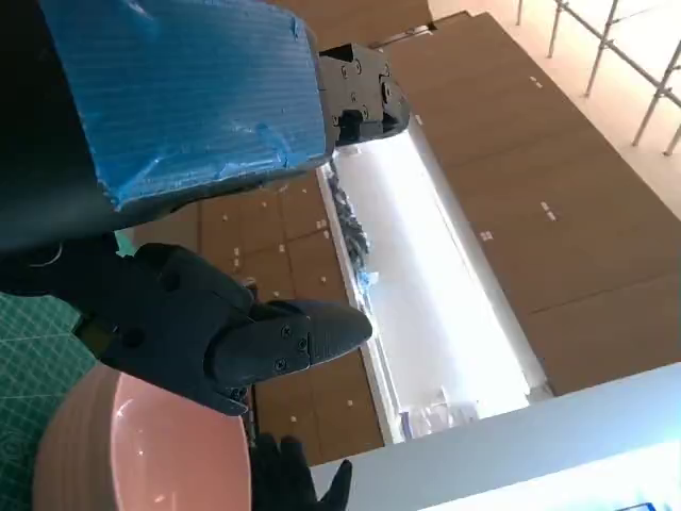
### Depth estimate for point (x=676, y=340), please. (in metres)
1.58 metres

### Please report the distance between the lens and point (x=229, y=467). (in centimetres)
36 centimetres

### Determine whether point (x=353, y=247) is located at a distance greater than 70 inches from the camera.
Yep

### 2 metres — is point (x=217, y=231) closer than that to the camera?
Nope

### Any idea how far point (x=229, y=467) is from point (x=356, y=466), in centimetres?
76 centimetres

